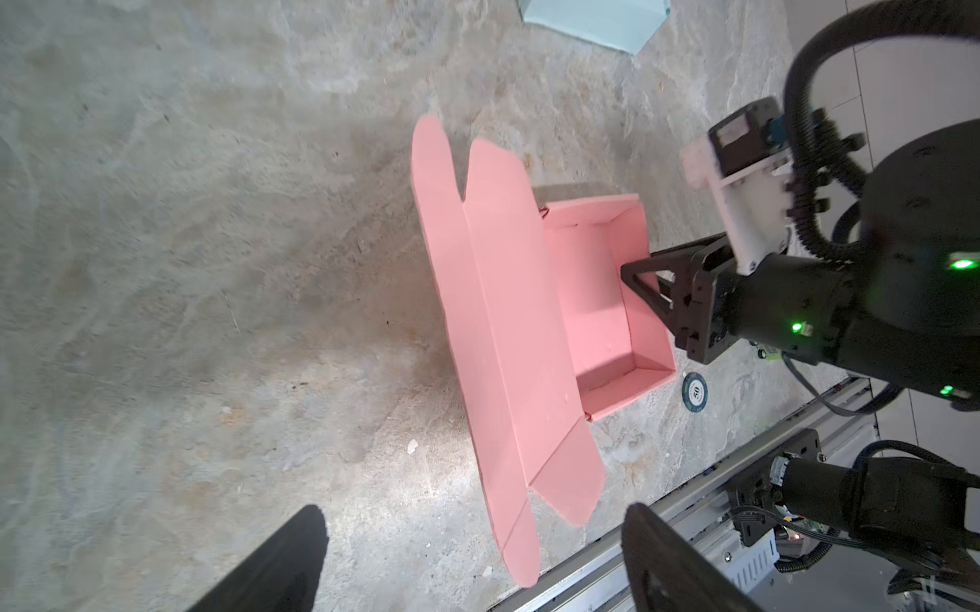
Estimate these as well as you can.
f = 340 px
The distance between the camera and the light-blue box at (617, 24) comes out to thirty-three centimetres.
To point right at the light-blue box at (617, 24), I need to shift fifteen centimetres to the right and eighteen centimetres up.
In the left-right direction, the pink box at (580, 330) is displaced from the claw by ten centimetres to the right.
Depth-wise, along the approach, the pink box at (580, 330) lies in front of the fingers by twenty-two centimetres.
